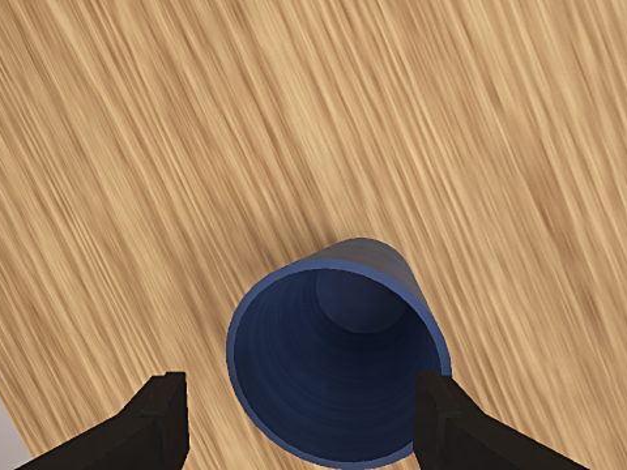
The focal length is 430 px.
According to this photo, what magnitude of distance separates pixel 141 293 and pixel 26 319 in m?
0.09

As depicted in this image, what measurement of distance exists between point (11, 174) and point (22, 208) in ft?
0.07

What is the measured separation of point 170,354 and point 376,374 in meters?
0.13

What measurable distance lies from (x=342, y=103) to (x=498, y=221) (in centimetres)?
8.8

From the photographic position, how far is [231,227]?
0.735 feet

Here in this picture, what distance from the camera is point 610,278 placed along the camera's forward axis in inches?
7.38

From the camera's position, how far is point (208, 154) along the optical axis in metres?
0.22

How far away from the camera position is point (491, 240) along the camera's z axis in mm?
195

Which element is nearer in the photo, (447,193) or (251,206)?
(447,193)

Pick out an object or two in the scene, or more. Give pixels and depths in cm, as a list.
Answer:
- cup (336, 355): 19.6 cm

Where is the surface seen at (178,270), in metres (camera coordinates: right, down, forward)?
(-0.076, 0.020, 0.237)

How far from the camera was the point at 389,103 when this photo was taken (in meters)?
0.19

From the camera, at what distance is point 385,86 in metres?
0.19

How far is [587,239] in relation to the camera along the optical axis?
18.6cm

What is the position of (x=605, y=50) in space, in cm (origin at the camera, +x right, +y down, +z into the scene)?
(11.5, -7.3, 17.1)

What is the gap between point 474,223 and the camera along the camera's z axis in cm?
19.6
